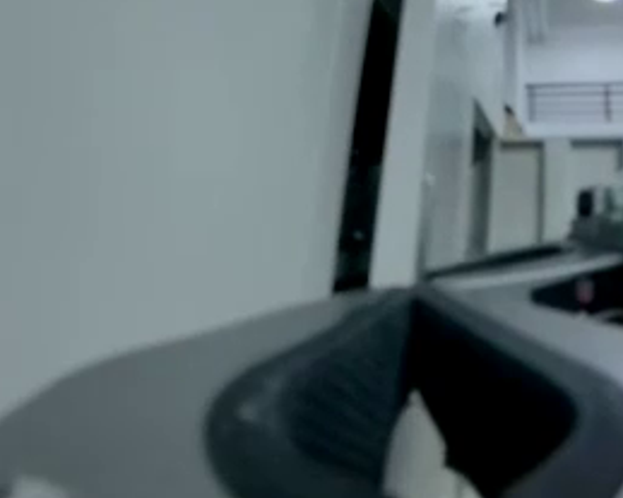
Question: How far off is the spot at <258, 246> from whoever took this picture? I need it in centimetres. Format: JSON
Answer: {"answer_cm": 14.8}

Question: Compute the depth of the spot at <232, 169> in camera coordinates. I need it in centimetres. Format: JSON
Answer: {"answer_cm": 13.0}

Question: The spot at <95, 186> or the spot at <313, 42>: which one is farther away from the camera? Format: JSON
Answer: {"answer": "spot at <313, 42>"}

